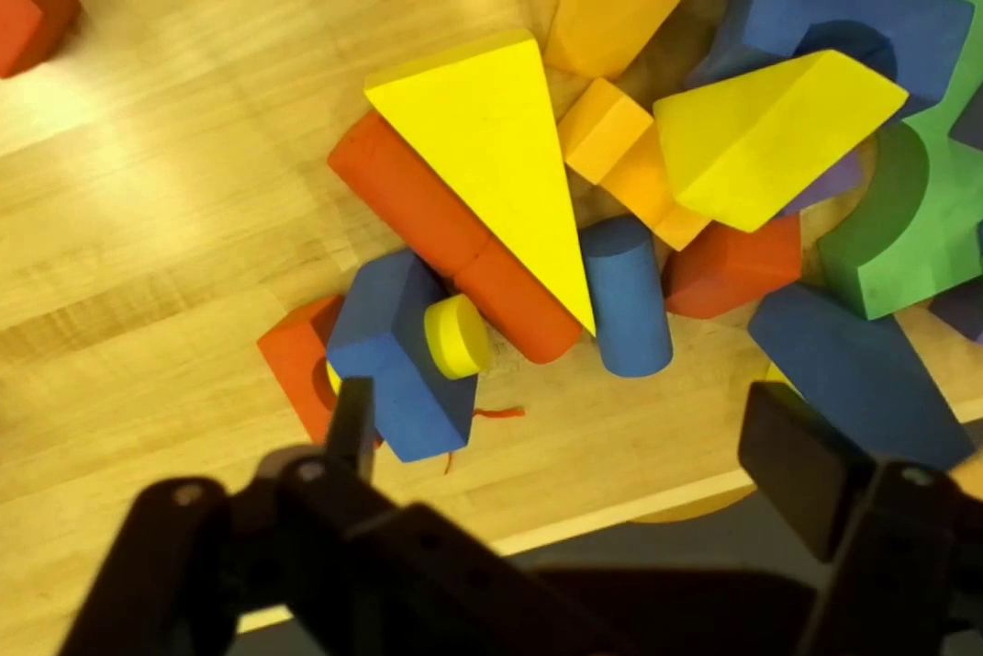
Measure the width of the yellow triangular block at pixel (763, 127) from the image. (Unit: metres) 0.049
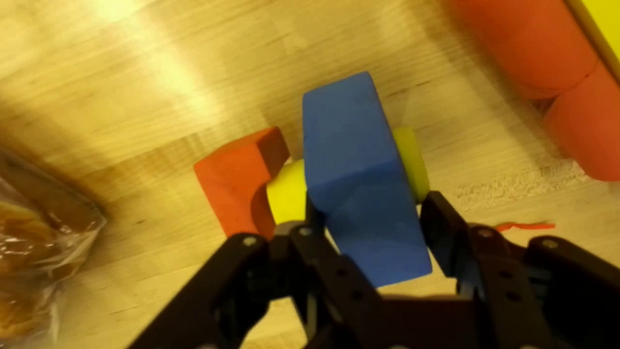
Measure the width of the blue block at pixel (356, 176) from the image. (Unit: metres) 0.038
